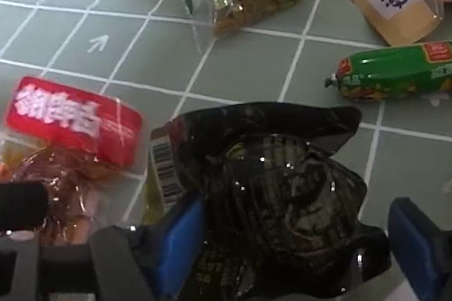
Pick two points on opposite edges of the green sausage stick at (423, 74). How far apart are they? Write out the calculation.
Physical size ≈ 2.3 cm
Edge pixels: (420, 43), (426, 93)
Size in pixels = √((426 − 420)² + (93 − 43)²) = 50 px
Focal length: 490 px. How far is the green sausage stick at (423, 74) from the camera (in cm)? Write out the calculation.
Distance = focal length × physical size / size in pixels = 490 × 2.3 / 50 = 22.5 cm
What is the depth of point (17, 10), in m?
0.303
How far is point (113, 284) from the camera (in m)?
0.070
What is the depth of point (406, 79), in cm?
21.5
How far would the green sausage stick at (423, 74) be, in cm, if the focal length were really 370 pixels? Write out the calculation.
Distance = focal length × physical size / size in pixels = 370 × 2.3 / 50 = 17.0 cm
